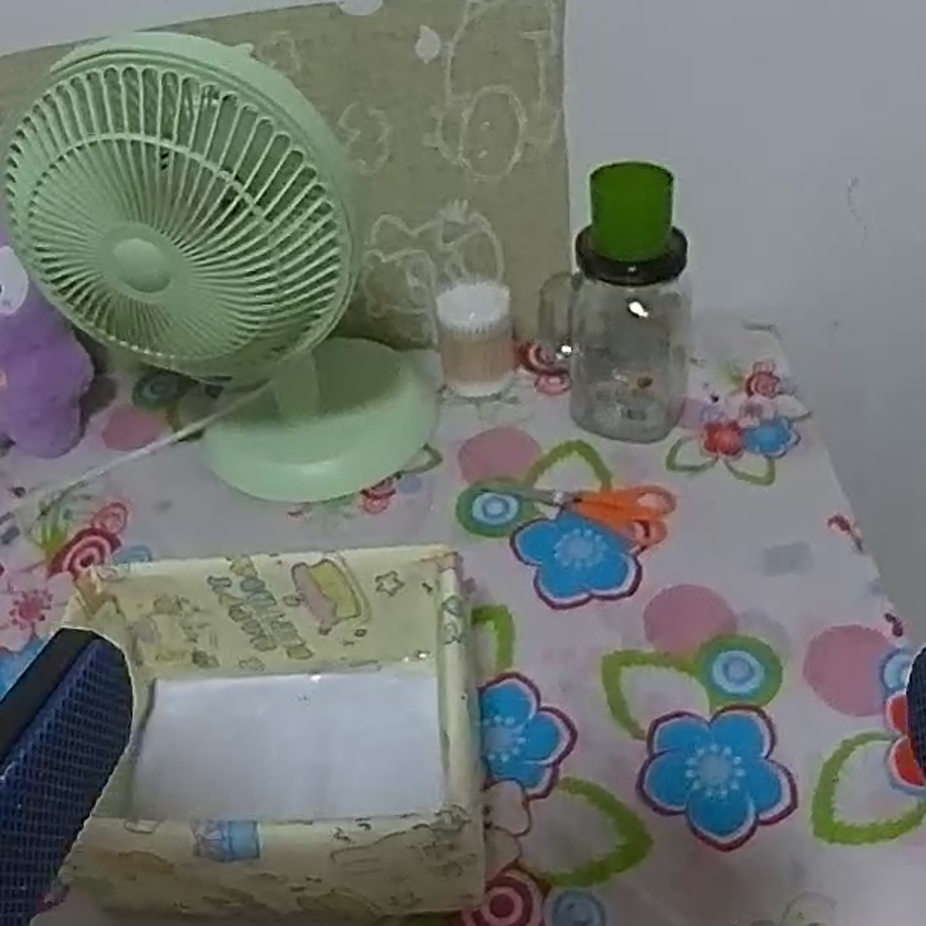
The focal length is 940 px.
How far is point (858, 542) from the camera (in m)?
0.554
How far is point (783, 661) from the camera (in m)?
0.487
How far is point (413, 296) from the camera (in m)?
0.740
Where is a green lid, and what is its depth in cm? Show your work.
Pixel: (629, 192)
Endpoints: (631, 162), (631, 264)
Apparent size = 264 - 162 = 102 px
Actual size ≈ 6.3 cm
Distance from the camera = focal length * actual size / apparent size = 940 * 6.3 / 102 = 58.1 cm
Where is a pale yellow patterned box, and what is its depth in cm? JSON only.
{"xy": [367, 605], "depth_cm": 45.8}
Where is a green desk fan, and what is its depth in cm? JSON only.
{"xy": [172, 185], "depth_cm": 43.0}
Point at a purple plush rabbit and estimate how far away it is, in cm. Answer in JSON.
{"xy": [20, 378], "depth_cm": 63.2}
